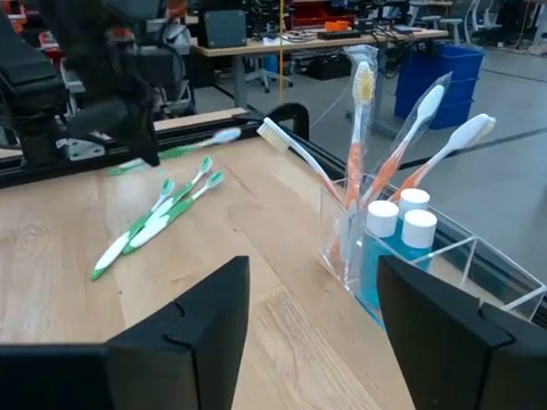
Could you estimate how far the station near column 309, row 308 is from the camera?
0.321 m

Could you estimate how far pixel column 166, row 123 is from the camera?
0.725 m

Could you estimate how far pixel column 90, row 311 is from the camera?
0.324 m

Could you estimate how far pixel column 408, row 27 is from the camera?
2.818 m

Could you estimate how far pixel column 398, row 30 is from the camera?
2.675 m

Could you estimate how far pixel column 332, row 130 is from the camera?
3.019 m

